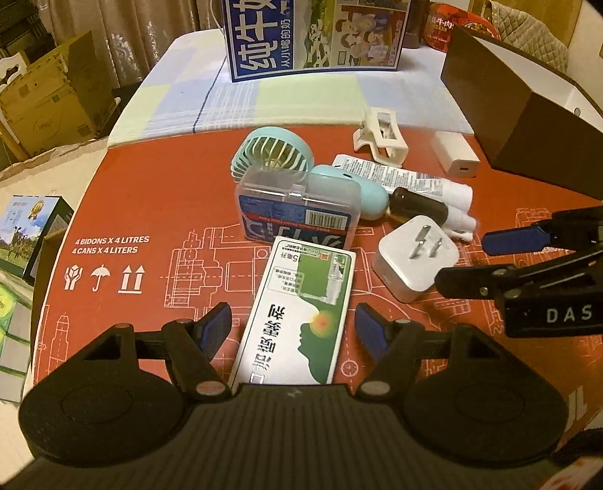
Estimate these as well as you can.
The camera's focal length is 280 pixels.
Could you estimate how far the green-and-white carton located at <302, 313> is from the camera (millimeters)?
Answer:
Around 161 mm
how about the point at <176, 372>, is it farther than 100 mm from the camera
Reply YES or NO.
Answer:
NO
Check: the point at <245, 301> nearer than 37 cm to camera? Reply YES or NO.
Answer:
YES
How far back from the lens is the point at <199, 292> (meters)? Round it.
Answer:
Around 0.20 m
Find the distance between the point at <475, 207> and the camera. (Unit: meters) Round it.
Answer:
Around 0.25 m
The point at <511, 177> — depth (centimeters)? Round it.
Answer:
Around 27 cm
